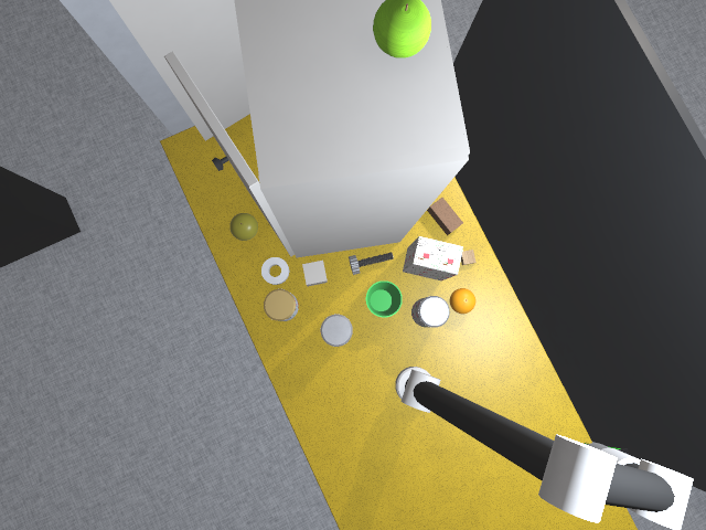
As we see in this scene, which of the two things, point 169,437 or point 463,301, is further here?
point 169,437

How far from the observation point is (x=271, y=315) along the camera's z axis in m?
1.132

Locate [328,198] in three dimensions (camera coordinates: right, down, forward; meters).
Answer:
(-0.036, -0.097, 0.718)

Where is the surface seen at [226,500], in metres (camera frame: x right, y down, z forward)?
(-0.527, 0.984, 2.065)

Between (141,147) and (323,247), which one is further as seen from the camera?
(141,147)

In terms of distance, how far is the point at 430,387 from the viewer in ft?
3.431

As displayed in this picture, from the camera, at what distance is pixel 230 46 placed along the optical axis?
0.996 m

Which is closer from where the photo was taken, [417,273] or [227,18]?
[227,18]

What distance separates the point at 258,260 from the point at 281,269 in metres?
0.069

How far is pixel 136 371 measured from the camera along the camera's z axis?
2.111 m

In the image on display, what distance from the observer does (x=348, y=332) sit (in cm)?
113.5

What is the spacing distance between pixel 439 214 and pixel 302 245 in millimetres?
373

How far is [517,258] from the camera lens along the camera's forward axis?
6.445ft

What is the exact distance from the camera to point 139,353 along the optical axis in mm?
2120

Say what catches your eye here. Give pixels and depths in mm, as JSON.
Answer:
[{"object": "can", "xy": [280, 305], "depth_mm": 1136}, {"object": "box", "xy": [445, 215], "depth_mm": 1246}]

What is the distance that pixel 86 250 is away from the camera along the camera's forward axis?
2163mm

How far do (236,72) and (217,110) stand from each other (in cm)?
13.1

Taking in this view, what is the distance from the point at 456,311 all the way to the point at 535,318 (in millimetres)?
983
